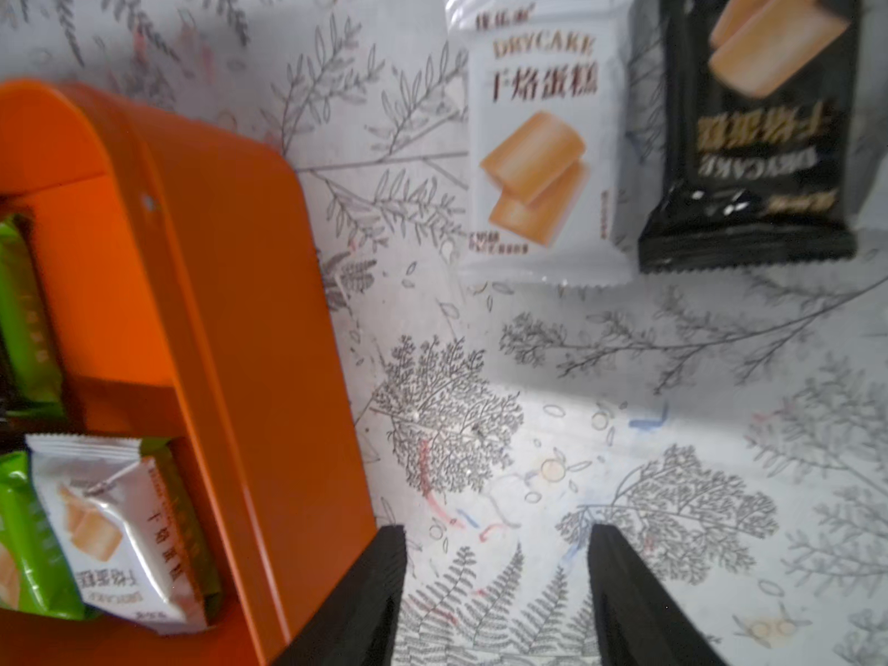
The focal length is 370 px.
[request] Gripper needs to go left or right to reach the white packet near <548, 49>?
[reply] right
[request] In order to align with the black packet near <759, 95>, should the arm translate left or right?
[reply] right
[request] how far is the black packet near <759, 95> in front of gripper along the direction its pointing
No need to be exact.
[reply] 5 cm
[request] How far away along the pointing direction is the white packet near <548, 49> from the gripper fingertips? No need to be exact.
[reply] 6 cm
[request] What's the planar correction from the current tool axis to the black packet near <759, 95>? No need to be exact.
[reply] 6 cm right; 10 cm up
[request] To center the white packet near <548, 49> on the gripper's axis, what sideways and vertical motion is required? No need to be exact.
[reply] 1 cm right; 11 cm up
